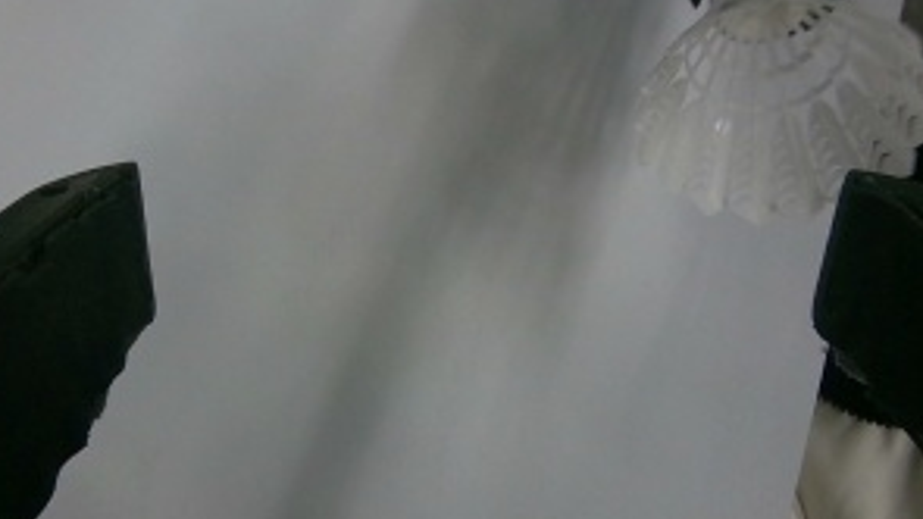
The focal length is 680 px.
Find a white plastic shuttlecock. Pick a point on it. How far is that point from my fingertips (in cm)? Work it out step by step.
Where the fingertips would meet: pixel (477, 211), depth: about 11.4 cm
White plastic shuttlecock: pixel (790, 92), depth: about 17.1 cm
Forward = object depth - fingertip depth = 17.1 - 11.4 = 5.7 cm
Right of the fingertips: about 8.4 cm
Down from the fingertips: about -2.6 cm
Straight-line distance = sqrt(forward^2 + right^2 + down^2) = sqrt(5.7^2 + 8.4^2 + (-2.6)^2) = 10.5 cm
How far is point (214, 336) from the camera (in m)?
0.252
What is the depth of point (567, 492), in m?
0.242
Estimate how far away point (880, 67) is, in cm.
15.6
